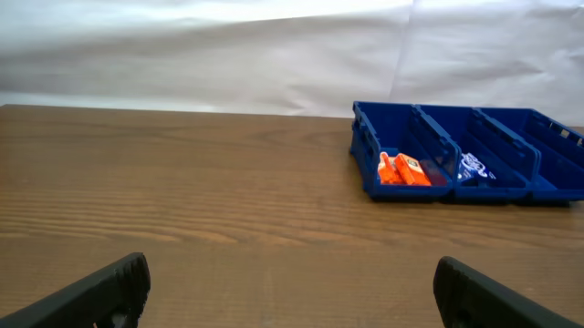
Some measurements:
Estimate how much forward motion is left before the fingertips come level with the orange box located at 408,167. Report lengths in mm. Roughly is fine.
about 284 mm
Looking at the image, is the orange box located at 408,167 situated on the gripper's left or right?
right
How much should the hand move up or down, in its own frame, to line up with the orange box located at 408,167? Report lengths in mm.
down 102 mm
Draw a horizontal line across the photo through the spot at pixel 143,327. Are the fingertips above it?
yes
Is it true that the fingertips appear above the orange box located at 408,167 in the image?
no
